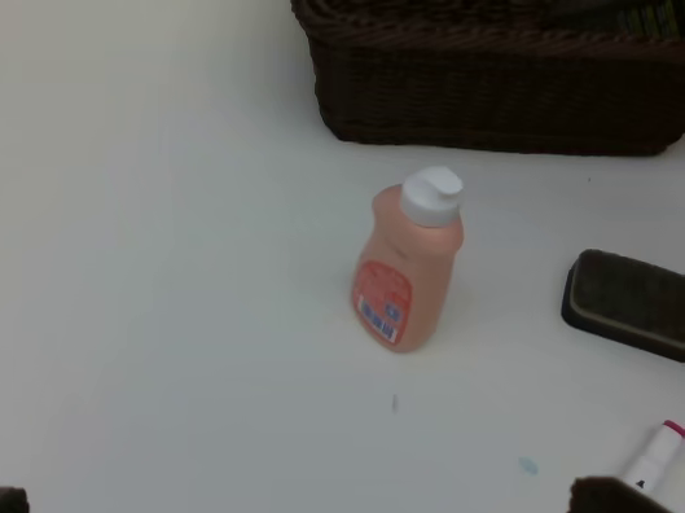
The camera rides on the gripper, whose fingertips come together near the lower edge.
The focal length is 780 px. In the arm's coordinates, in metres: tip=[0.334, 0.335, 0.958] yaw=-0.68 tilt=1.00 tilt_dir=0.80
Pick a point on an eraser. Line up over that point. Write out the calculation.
Eraser: pixel (627, 302)
Where the gripper would land: below the image
Error right in the image ≈ 0.227 m
Error up in the image ≈ 0.211 m
Image right, in the arm's axes = (cos(yaw), sin(yaw)) = (cos(-0.68), sin(-0.68)) = (0.778, -0.629)
Image up, in the arm's axes = (-sin(yaw), cos(yaw)) = (0.629, 0.778)
Move = error right * image right + error up * image up = 0.227 * (0.778, -0.629) + 0.211 * (0.629, 0.778) = (0.309, 0.021) m
New position = tip + move = (0.334, 0.335) + (0.309, 0.021) = (0.643, 0.356) m
Distance to move = sqrt(0.309^2 + 0.021^2) = 0.310 m
Lined up before moving (within 0.02 m)? 0.310 >= 0.02, so no
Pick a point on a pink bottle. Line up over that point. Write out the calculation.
Pink bottle: pixel (405, 271)
Where the gripper would land: below the image
Error right in the image ≈ 0.084 m
Error up in the image ≈ 0.187 m
Image right, in the arm's axes = (cos(yaw), sin(yaw)) = (cos(-0.68), sin(-0.68)) = (0.778, -0.629)
Image up, in the arm's axes = (-sin(yaw), cos(yaw)) = (0.629, 0.778)
Move = error right * image right + error up * image up = 0.084 * (0.778, -0.629) + 0.187 * (0.629, 0.778) = (0.183, 0.093) m
New position = tip + move = (0.334, 0.335) + (0.183, 0.093) = (0.517, 0.428) m
Distance to move = sqrt(0.183^2 + 0.093^2) = 0.205 m
Lined up before moving (within 0.02 m)? 0.205 >= 0.02, so no
